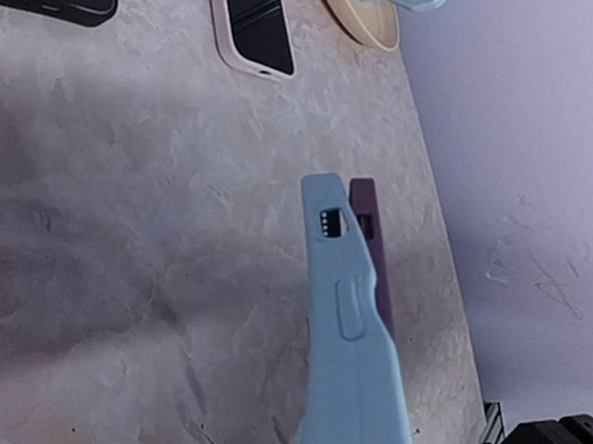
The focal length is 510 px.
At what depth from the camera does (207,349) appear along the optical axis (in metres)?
0.240

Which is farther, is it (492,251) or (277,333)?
(492,251)

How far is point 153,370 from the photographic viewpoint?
0.208 m

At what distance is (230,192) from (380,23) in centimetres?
38.5

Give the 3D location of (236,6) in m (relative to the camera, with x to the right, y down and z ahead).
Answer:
(-0.042, -0.141, 0.311)

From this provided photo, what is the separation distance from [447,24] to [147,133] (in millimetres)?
626

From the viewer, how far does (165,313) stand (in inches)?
8.76

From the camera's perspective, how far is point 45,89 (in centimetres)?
19.0

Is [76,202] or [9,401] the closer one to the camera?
[9,401]

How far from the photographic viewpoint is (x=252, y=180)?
0.305m

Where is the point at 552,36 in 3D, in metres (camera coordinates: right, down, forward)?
(0.365, -0.273, 0.632)

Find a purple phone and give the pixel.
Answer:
[370, 237]

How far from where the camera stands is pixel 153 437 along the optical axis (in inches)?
7.77

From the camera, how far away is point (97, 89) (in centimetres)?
21.7

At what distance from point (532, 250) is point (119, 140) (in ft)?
1.984

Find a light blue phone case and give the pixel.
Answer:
(349, 427)

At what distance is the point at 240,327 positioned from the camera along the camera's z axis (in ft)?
0.868

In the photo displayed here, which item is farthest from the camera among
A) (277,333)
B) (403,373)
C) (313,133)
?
(403,373)

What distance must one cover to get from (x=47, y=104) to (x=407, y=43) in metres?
0.671
